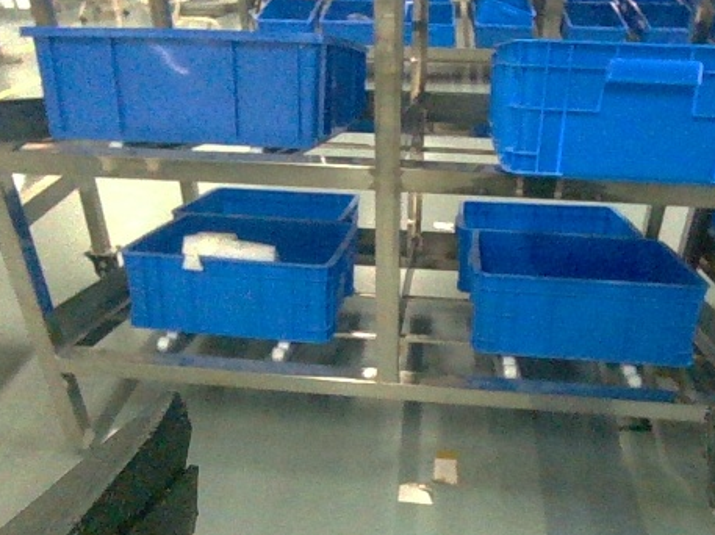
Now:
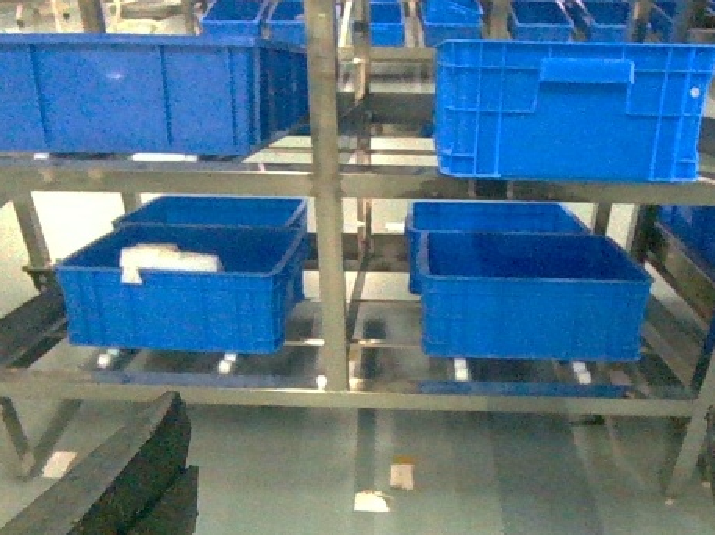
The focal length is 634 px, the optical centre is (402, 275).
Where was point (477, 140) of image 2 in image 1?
[541, 138]
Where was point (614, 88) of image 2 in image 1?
[681, 89]
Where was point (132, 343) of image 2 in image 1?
[190, 327]
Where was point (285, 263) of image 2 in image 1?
[339, 256]
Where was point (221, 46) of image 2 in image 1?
[291, 42]
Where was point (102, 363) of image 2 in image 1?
[161, 346]
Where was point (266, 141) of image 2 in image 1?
[327, 136]
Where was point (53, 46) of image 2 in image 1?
[132, 39]
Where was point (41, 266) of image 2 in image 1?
[102, 252]
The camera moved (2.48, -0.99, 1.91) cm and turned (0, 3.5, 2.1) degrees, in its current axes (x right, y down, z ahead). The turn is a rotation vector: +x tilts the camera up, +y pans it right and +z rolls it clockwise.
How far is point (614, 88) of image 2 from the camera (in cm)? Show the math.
In image 1: (681, 89)
Lens distortion: small
Corrected for the turn = (681, 89) rotated by (0, -3.5, -2.1) degrees = (629, 84)
Shift in x = 629 − 614 = 15 px
Pixels from centre = 629 − 402 = 227 px
Depth = (focal length × move right − pixels from centre × move ahead) ÷ shift = (634 × 2.48 − 227 × 1.91) ÷ 15 = (1572.32 − 433.57) ÷ 15 = 1138.75 ÷ 15 = 75.9 cm
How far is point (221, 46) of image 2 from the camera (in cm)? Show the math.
In image 1: (291, 42)
Lens distortion: small
Corrected for the turn = (291, 42) rotated by (0, -3.5, -2.1) degrees = (242, 44)
Shift in x = 242 − 221 = 21 px
Pixels from centre = 242 − 402 = -160 px
Depth = (focal length × move right − pixels from centre × move ahead) ÷ shift = (634 × 2.48 − (-160) × 1.91) ÷ 21 = (1572.32 − (-305.6)) ÷ 21 = 1877.92 ÷ 21 = 89.4 cm
